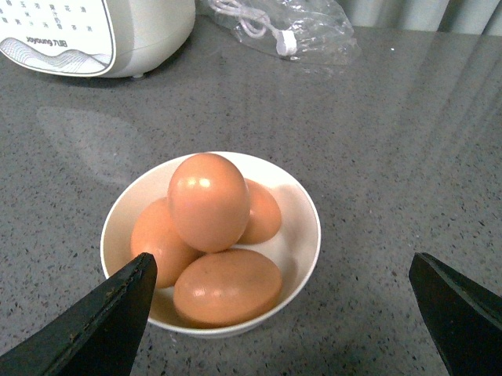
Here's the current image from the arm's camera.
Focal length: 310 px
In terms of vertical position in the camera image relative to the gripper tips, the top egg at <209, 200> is further up.
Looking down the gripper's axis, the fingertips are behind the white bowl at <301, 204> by 8 cm.
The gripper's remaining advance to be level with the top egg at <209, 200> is 5 cm.
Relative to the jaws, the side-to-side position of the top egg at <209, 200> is 3 cm to the left.
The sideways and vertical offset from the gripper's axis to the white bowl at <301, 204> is 2 cm to the right and 3 cm down.
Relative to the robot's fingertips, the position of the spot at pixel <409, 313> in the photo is lower.
